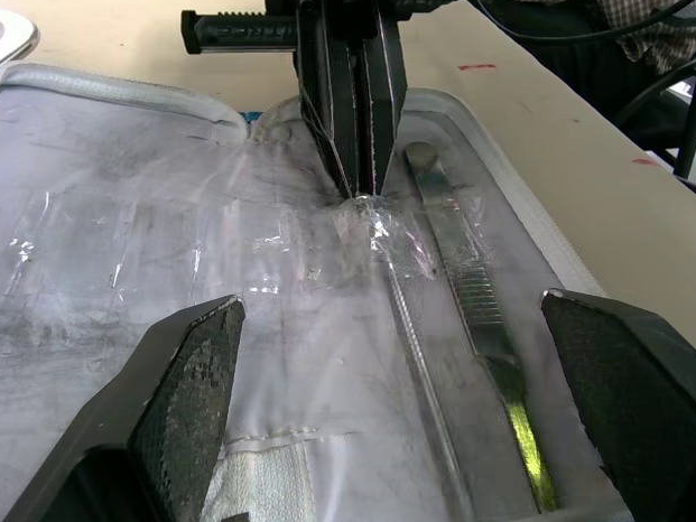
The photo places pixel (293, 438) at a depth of 8.7 cm.
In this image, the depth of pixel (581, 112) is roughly 20.6 cm.
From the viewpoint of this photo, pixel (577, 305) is 8.3 cm away.
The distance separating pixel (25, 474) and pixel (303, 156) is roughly 11.3 cm.
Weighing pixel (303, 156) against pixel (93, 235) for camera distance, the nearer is pixel (93, 235).
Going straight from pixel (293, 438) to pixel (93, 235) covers 8.3 cm.
